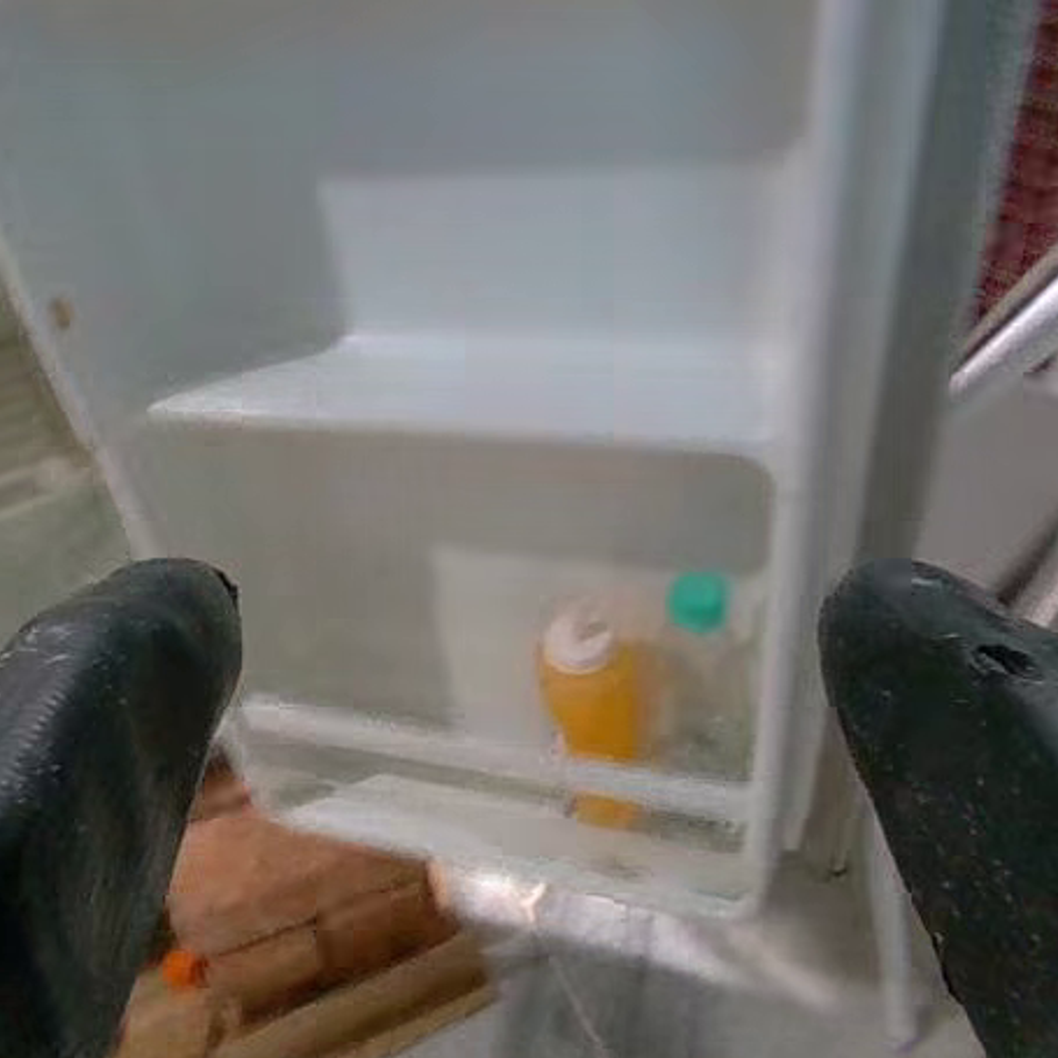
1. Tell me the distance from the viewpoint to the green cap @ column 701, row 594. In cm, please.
Its depth is about 48.9 cm.
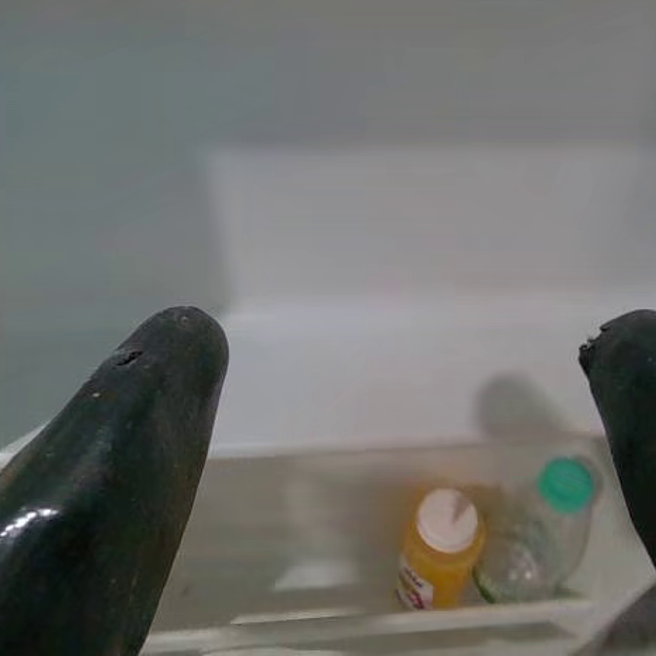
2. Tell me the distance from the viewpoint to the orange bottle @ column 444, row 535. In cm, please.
Its depth is about 35.1 cm.
